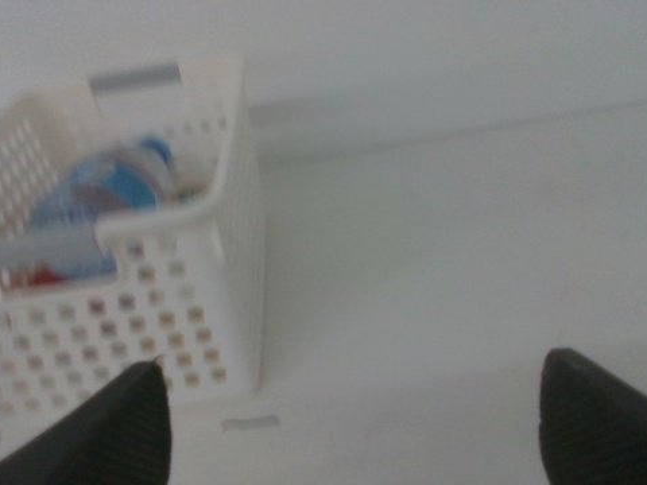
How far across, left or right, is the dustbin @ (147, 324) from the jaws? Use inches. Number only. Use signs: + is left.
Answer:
3.8
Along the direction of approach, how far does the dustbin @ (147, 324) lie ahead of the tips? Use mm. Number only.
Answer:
164
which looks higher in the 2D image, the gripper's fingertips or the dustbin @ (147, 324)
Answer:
the dustbin @ (147, 324)
